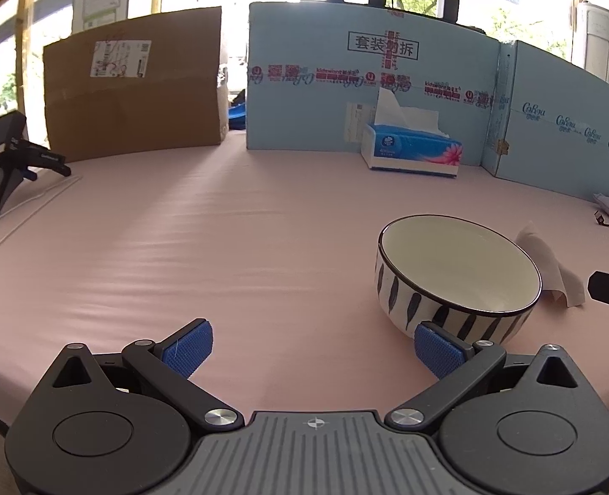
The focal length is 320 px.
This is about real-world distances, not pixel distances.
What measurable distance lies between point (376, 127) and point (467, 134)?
21.9 centimetres

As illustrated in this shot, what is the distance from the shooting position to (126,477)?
0.038 metres

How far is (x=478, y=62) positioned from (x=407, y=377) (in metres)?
0.578

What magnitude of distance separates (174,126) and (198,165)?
15.1 cm

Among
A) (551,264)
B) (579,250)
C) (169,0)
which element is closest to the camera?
(551,264)

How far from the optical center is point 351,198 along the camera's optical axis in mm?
376

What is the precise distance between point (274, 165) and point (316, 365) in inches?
14.37

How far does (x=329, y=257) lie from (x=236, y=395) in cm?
14.6

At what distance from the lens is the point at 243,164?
0.474 meters

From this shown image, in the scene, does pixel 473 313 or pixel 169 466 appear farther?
pixel 473 313

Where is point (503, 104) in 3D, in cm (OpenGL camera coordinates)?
(36.1, 26.5, -45.2)

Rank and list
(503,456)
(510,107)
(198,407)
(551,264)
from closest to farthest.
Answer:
(503,456) < (198,407) < (551,264) < (510,107)

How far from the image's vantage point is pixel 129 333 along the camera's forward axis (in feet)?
0.589

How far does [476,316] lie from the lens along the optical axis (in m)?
0.133

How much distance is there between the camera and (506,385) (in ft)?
0.256

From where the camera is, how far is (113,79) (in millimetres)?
463

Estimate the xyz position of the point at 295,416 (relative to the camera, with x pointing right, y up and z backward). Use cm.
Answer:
(-0.2, -3.6, -6.1)

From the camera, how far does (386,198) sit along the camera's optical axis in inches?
14.98

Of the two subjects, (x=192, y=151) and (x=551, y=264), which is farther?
(x=192, y=151)

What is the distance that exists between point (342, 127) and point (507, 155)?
0.316 metres

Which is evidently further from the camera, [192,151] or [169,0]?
[169,0]

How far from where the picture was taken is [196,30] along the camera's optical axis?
0.448 m

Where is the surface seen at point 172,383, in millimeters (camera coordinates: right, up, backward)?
(-35, -35, -73)
